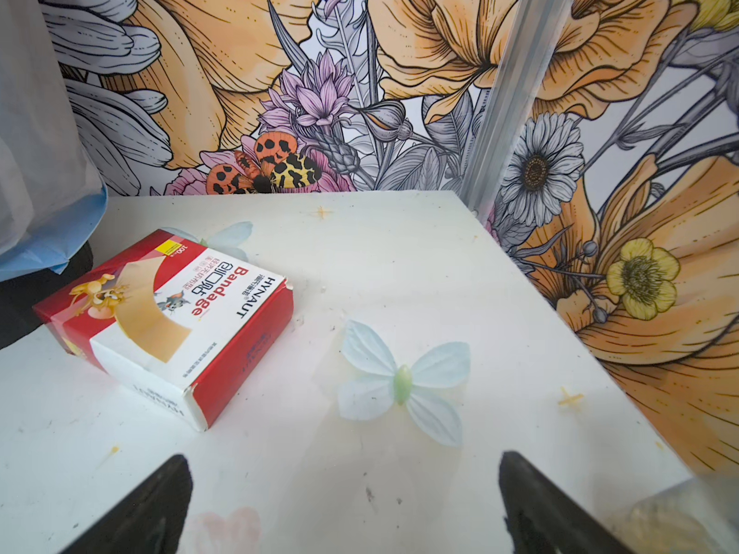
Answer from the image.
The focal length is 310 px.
(1) is the point at (384, 514) behind the point at (650, 141) depth-wise
Reply YES or NO.
Solution: NO
(2) is the point at (639, 337) behind the point at (418, 362) depth-wise
Reply YES or NO.
Solution: YES
(3) is the point at (549, 75) behind the point at (367, 329) depth-wise
Reply YES or NO.
Solution: YES
(4) Tell me how far it is between the point at (549, 75) and the point at (367, 329).
Solution: 34.8 cm
(5) how far apart the point at (418, 362) and the point at (650, 141)
Solution: 26.2 cm
(6) Tell me how far into the scene the point at (469, 253) sits, measured from the camera.
Solution: 36.3 cm
(7) Any idea how far the point at (469, 253) is from the point at (384, 514)?
Solution: 26.4 cm
